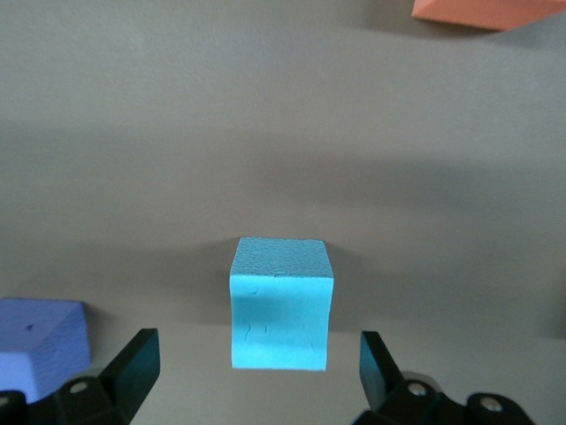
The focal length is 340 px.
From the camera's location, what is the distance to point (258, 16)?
201 mm

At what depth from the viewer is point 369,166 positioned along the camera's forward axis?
0.23 meters

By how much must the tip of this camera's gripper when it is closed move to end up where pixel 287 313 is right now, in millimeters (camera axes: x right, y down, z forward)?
(12, -3, 31)

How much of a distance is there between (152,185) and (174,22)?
0.10 meters

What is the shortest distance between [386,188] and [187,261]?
15.0 centimetres

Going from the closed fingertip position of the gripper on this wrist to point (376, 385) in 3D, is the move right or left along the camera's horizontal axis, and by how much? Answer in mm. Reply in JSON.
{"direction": "right", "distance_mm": 43}

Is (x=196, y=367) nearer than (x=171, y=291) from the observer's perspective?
No

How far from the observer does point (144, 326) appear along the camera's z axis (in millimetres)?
264

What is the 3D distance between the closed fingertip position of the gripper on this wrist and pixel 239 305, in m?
0.03

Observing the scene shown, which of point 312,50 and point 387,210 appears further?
point 387,210

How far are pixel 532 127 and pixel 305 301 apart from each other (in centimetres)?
18.6

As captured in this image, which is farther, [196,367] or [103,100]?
[196,367]

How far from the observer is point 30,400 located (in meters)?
0.21

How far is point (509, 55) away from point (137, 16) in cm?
22.6

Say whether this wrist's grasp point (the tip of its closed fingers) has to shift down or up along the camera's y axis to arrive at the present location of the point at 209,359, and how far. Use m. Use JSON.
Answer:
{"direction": "down", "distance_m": 0.057}

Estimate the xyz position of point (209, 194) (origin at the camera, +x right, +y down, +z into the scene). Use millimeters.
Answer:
(-52, -13, 233)

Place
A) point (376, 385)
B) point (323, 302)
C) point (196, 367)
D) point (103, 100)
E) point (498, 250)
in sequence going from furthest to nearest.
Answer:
point (196, 367)
point (498, 250)
point (103, 100)
point (323, 302)
point (376, 385)

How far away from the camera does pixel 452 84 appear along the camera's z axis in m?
0.21

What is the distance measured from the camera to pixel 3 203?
0.23 m

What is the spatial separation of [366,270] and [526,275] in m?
0.12

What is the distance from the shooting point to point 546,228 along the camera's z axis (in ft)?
0.79

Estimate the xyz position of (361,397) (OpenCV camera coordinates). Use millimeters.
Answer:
(64, 155, 286)

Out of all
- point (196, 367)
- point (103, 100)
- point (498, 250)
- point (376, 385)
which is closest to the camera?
point (376, 385)

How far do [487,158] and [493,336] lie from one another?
14.2cm

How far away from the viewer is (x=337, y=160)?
22.7 cm

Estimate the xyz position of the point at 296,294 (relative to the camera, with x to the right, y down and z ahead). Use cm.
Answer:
(0.6, 4.5, 19.1)

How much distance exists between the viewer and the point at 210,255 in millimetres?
247
